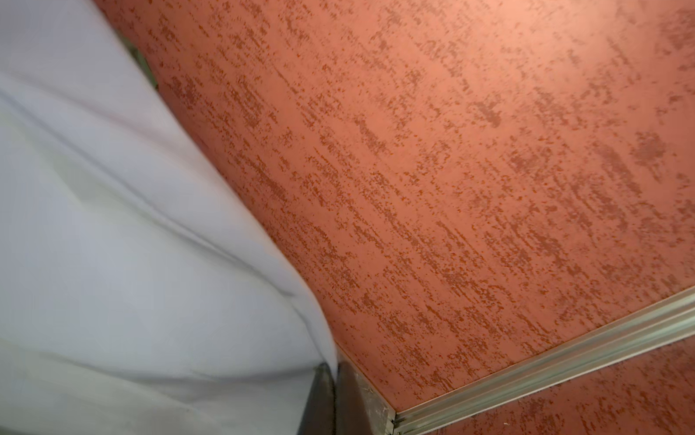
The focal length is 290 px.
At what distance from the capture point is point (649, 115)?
38.1cm

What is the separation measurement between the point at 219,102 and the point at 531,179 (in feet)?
1.74

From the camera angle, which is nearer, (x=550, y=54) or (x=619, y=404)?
(x=550, y=54)

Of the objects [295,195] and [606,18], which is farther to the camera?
[295,195]

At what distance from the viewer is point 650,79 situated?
36.9 centimetres

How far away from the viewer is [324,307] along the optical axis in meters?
0.62

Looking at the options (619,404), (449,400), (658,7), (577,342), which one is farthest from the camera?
(449,400)

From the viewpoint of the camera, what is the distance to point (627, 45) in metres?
0.36

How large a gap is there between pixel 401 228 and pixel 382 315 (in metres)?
0.18

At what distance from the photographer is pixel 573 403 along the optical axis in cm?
46.0

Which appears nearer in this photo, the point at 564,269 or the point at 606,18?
the point at 606,18

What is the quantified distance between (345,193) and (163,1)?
18.02 inches

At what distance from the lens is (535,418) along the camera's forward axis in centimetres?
48.1

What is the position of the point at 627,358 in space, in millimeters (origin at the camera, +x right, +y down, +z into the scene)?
(403, 190, 453)

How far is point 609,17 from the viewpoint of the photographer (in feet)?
1.18

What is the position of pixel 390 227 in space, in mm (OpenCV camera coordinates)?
(73, 15, 516)

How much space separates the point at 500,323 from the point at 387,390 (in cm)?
27.8

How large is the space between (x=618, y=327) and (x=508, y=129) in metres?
0.32

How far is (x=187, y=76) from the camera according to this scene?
537mm

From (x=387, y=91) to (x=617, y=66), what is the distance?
27.2 centimetres

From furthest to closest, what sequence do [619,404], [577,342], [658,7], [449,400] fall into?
[449,400] > [577,342] > [619,404] > [658,7]

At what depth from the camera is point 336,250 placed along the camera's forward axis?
1.845ft

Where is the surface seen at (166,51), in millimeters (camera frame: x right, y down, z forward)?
(-342, -293, 533)
